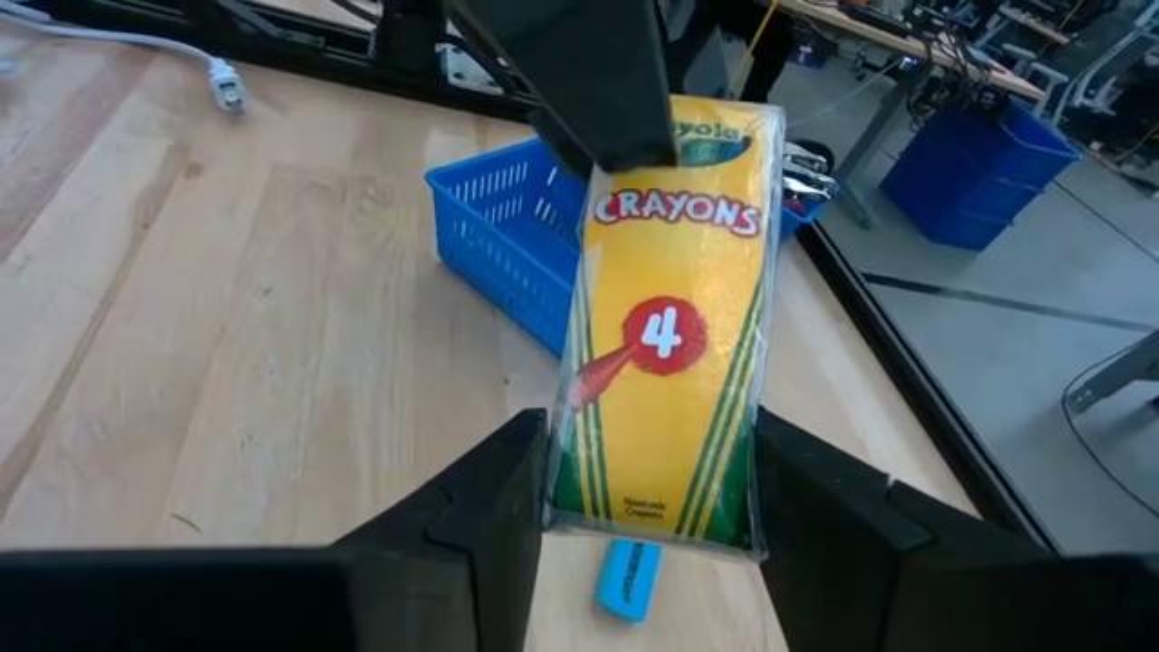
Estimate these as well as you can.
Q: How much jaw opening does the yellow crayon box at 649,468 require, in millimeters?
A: About 35 millimeters
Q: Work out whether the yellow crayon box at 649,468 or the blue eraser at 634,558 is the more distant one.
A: The blue eraser
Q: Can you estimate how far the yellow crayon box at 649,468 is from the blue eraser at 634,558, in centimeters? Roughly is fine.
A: About 19 centimeters
